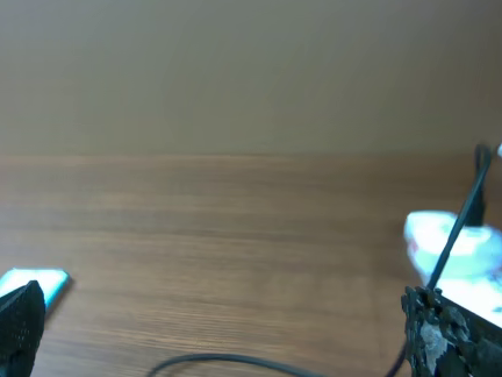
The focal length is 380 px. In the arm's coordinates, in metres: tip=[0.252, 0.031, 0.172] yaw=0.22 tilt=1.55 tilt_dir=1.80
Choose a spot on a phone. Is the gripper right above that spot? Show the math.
Phone: at (52, 278)
Spot straight below the gripper: below the picture
Error right in the picture ≈ -0.187 m
Error up in the picture ≈ 0.218 m
Picture right, in the arm's axes = (cos(yaw), sin(yaw)) = (cos(0.22), sin(0.22)) = (0.976, 0.218)
Picture up, in the arm's axes = (-sin(yaw), cos(yaw)) = (-0.218, 0.976)
Move = error right × picture right + error up × picture up = -0.187 × (0.976, 0.218) + 0.218 × (-0.218, 0.976) = (-0.230, 0.172) m
New position = tip + move = (0.252, 0.031) + (-0.230, 0.172) = (0.022, 0.203) m
Distance to move = √((-0.230)² + 0.172²) = 0.287 m
Lined up (within 0.02 m)? 0.287 ≥ 0.02, so no
